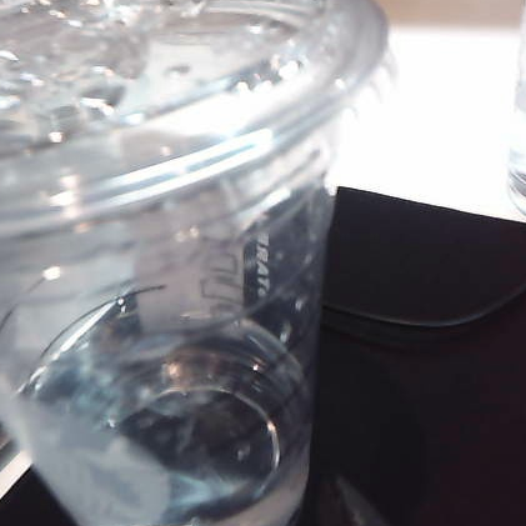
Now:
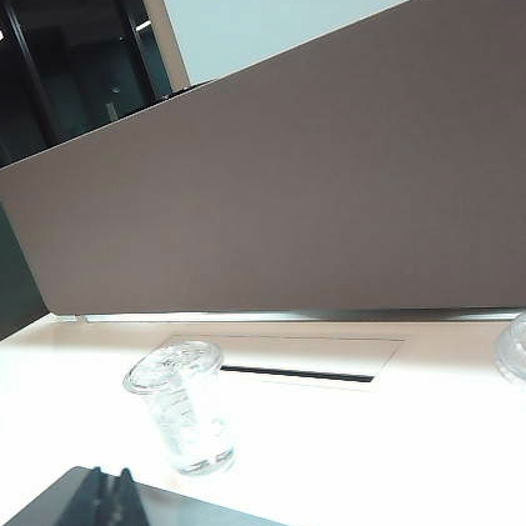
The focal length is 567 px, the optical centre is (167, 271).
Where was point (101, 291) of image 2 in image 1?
out of view
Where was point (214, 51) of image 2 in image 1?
out of view
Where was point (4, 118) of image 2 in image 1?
out of view
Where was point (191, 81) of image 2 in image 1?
out of view
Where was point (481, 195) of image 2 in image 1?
out of view
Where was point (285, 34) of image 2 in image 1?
out of view
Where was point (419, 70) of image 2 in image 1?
out of view
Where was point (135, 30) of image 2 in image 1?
out of view
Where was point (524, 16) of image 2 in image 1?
out of view
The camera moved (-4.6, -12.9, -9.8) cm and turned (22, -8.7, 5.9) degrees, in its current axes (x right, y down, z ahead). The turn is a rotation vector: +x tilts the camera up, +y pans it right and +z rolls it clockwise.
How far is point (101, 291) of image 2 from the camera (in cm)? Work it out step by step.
Same point in image 1: out of view, so can't triangulate
Depth by eye ≈ 106.3 cm
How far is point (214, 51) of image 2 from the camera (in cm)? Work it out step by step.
Same point in image 1: out of view, so can't triangulate
Depth by eye ≈ 227.2 cm
